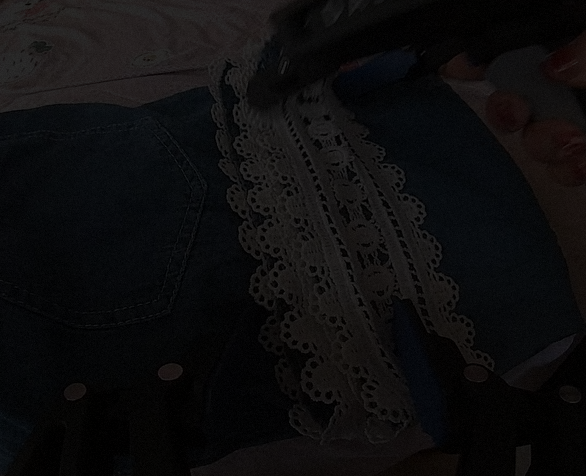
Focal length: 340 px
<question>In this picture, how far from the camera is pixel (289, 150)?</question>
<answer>0.145m.</answer>
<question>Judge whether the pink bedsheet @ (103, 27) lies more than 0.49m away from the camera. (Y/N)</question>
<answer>N.</answer>
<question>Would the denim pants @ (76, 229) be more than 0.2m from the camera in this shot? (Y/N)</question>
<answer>N.</answer>
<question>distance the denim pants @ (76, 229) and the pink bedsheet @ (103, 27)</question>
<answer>0.289m.</answer>
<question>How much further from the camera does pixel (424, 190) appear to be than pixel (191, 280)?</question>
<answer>0.032m.</answer>
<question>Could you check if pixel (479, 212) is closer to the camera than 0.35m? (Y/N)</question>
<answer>Y.</answer>
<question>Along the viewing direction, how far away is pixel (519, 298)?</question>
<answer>0.129m.</answer>
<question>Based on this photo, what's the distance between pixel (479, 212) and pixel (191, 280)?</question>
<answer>0.137m.</answer>
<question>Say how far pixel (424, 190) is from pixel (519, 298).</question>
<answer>0.070m.</answer>
